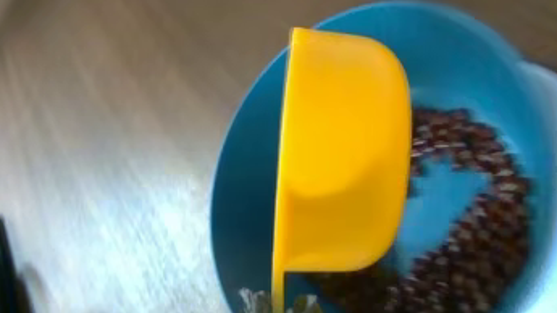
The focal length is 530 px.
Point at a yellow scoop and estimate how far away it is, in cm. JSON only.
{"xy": [346, 131], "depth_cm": 11.4}
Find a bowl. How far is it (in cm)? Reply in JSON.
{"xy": [460, 63], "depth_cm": 24.8}
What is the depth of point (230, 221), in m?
0.275
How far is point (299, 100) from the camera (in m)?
0.114
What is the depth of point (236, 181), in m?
0.279
